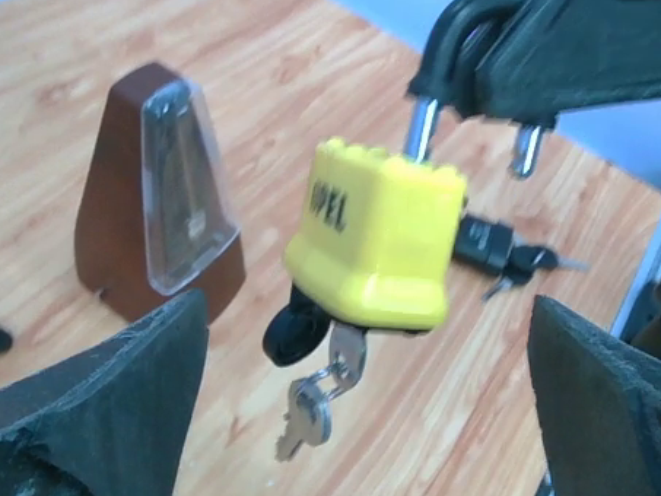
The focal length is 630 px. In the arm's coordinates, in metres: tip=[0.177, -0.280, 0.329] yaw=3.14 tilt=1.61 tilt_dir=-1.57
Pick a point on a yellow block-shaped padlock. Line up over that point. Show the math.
Yellow block-shaped padlock: at (368, 251)
Going straight down, the gripper lands at: (367, 308)
Error right in the image ~ -0.005 m
Error up in the image ~ 0.000 m
Image right, in the arm's axes = (cos(yaw), sin(yaw)) = (cos(3.14), sin(3.14)) = (-1.000, 0.002)
Image up, in the arm's axes = (-sin(yaw), cos(yaw)) = (-0.002, -1.000)
Move = error right * image right + error up * image up = -0.005 * (-1.000, 0.002) + 0.000 * (-0.002, -1.000) = (0.005, 0.000) m
New position = tip + move = (0.177, -0.280) + (0.005, 0.000) = (0.182, -0.280) m
Distance to move = sqrt(0.005**2 + 0.000**2) = 0.005 m
Lined up before the move (within 0.02 m)? 0.005 < 0.02, so yes
